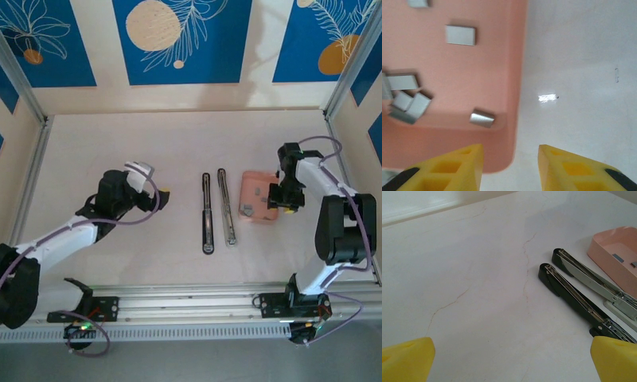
> Is it the pink tray at column 515, row 79 or the spot at pixel column 451, row 6 that's closer to the camera?
the spot at pixel column 451, row 6
> Is it the staples at column 460, row 35 or the spot at pixel column 434, row 117 that's closer to the camera?
the staples at column 460, row 35
> Is it the spot at pixel column 414, row 50 or the spot at pixel column 541, row 129 that's closer to the camera?
the spot at pixel column 414, row 50
> Any idea how far the spot at pixel column 414, row 50 is from the bare table at column 581, row 59?
12.9 centimeters
> If I drew a straight line from the pink tray at column 515, row 79 to the spot at pixel column 562, row 54, how long would it be?
4.1 centimeters
> how far is it the spot at pixel column 434, row 117 to the staples at column 460, row 35
8.4 centimeters
> Depth estimate for the spot at pixel column 562, row 54, please.
11.9 centimeters
> The spot at pixel column 564, row 7 nearer to the lens than the spot at pixel column 482, row 86?
yes
